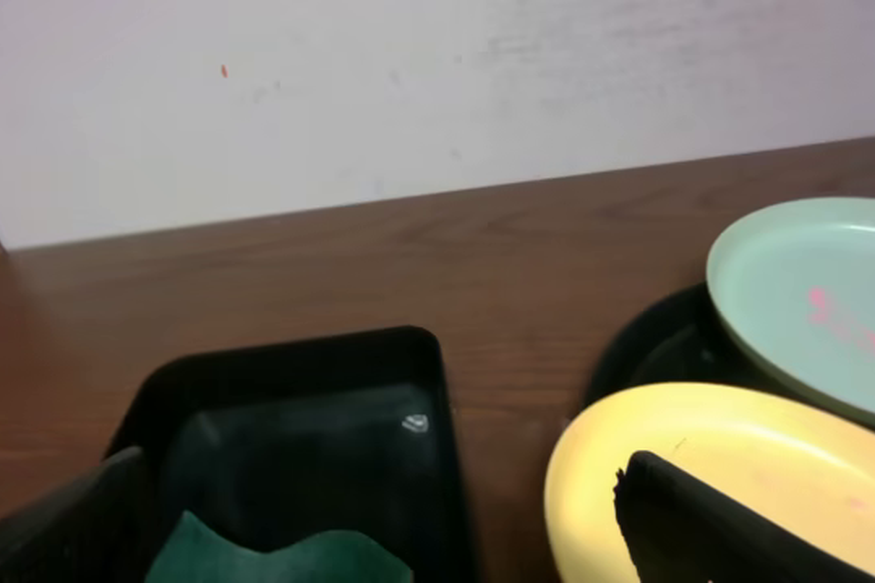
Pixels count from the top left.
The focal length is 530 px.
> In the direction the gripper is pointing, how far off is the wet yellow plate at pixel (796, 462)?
The wet yellow plate at pixel (796, 462): 0.114 m.
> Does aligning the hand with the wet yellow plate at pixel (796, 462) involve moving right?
yes
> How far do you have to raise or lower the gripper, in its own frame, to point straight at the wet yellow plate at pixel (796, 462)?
Move the gripper 0.106 m down.
